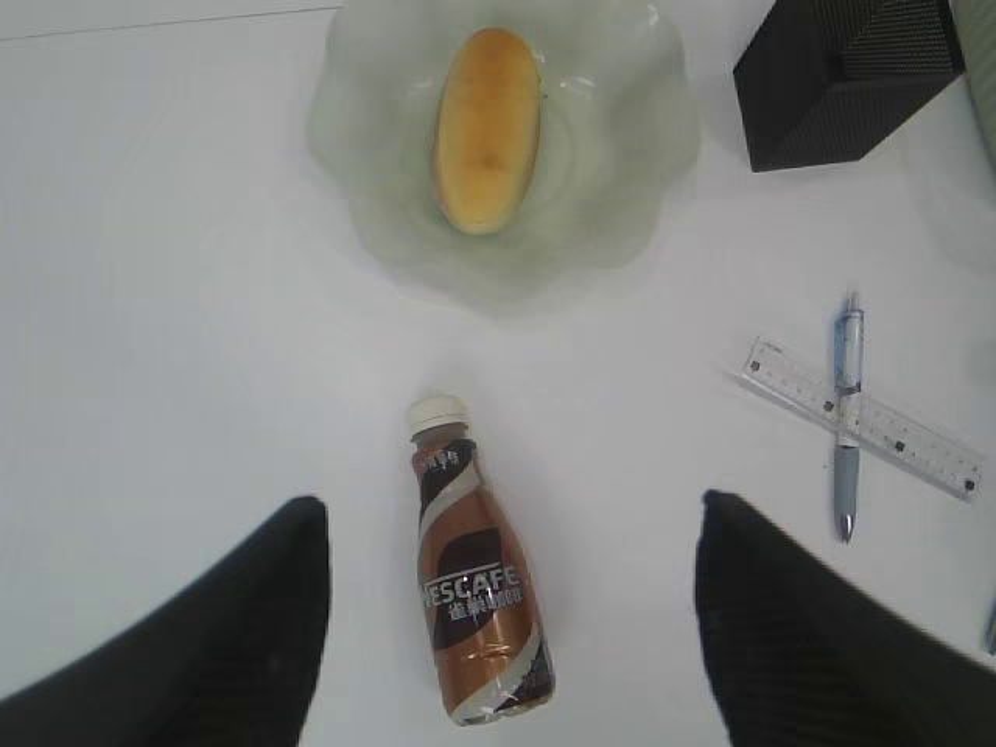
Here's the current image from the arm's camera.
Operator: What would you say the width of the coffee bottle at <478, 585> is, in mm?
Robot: ~55 mm.
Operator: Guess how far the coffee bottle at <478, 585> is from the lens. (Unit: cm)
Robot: ~38.0 cm.
